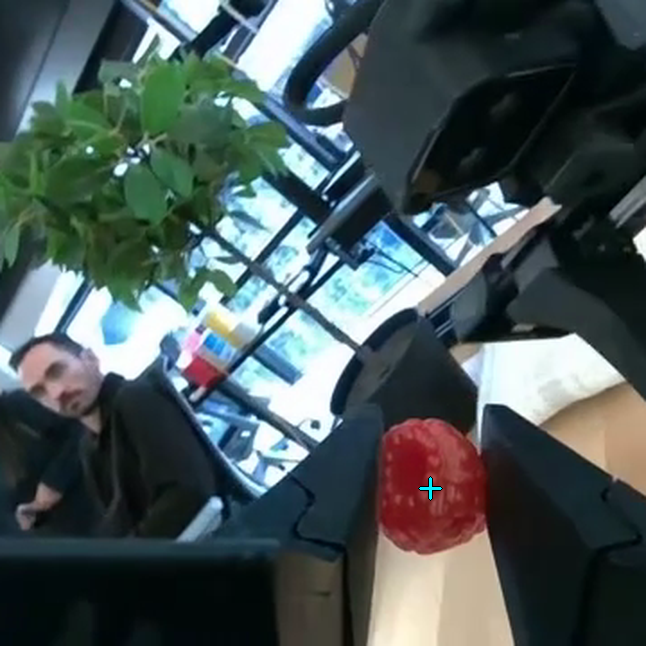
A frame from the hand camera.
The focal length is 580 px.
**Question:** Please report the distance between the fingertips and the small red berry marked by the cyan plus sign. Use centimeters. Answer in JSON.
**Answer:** {"estimate_cm": 1.4}

